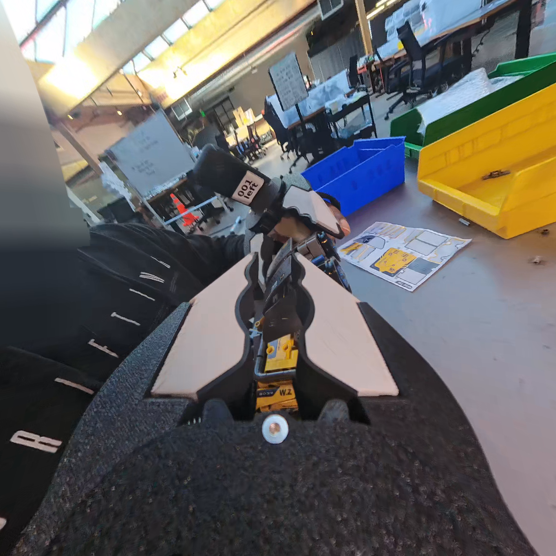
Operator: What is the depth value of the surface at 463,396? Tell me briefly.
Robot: The surface at 463,396 sits 22.0 cm from the camera.
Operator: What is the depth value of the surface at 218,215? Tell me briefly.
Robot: The surface at 218,215 sits 433.0 cm from the camera.
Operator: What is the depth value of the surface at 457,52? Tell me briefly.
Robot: The surface at 457,52 sits 271.6 cm from the camera.
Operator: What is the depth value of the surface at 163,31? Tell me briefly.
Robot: The surface at 163,31 sits 401.5 cm from the camera.
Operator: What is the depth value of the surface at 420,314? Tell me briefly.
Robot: The surface at 420,314 sits 30.1 cm from the camera.
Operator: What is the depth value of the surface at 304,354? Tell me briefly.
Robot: The surface at 304,354 sits 7.3 cm from the camera.
